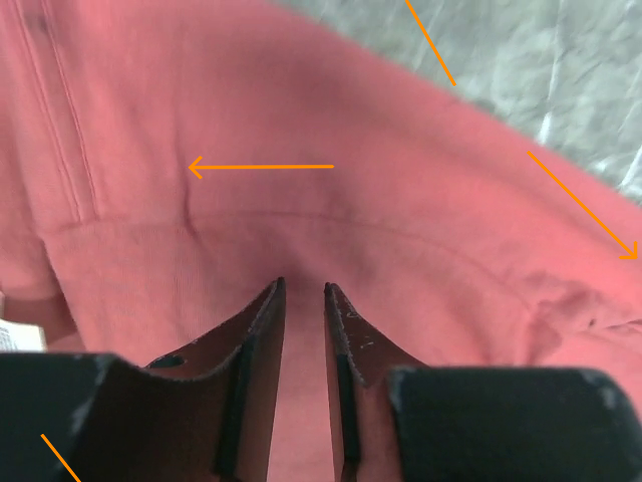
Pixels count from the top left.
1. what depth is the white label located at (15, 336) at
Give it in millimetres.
127
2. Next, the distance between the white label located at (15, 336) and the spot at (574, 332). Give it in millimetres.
254
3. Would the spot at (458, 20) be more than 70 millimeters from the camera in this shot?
yes
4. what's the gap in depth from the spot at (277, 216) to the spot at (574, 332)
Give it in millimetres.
63
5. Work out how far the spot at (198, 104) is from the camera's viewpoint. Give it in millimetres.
129
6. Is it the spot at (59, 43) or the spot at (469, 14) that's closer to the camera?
spot at (59, 43)
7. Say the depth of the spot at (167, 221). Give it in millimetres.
139
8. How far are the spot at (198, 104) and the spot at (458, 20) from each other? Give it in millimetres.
99
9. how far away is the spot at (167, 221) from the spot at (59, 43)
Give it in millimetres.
60
